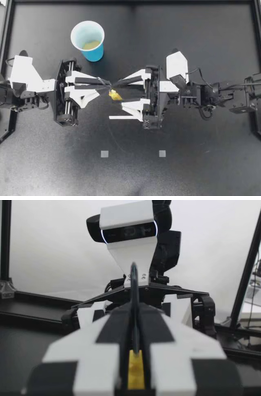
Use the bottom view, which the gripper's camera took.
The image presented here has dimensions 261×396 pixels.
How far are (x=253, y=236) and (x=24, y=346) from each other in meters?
0.676

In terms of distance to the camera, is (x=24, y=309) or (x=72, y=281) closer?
(x=24, y=309)

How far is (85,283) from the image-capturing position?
2.953 feet

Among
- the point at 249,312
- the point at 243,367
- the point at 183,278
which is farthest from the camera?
the point at 249,312

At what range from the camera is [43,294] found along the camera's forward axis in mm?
870

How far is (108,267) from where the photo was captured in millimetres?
897

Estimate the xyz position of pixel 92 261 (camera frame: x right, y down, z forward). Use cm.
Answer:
(-15.5, -12.0, 87.5)

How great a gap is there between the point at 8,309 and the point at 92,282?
289mm

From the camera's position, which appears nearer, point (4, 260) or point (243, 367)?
point (243, 367)

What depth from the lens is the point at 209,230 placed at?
0.785m

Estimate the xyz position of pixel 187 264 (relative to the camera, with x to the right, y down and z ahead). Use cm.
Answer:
(15.8, -10.3, 83.5)

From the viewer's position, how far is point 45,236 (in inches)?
31.76

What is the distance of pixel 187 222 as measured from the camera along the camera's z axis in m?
0.788

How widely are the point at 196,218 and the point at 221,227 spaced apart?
0.078m

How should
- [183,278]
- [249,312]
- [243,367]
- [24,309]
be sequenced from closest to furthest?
[243,367], [24,309], [183,278], [249,312]

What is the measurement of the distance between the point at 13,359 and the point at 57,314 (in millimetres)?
240

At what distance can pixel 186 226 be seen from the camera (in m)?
0.794

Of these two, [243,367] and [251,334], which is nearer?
[243,367]

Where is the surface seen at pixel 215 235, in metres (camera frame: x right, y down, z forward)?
(0.232, -0.187, 0.786)

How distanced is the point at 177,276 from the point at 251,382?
15.94 inches

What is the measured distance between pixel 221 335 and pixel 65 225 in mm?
584

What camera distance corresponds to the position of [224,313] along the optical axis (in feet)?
2.798

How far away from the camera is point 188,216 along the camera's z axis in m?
0.783
